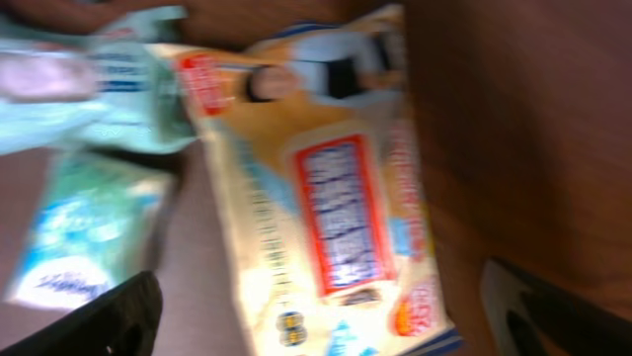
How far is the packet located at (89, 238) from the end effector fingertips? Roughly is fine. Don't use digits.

eleven centimetres

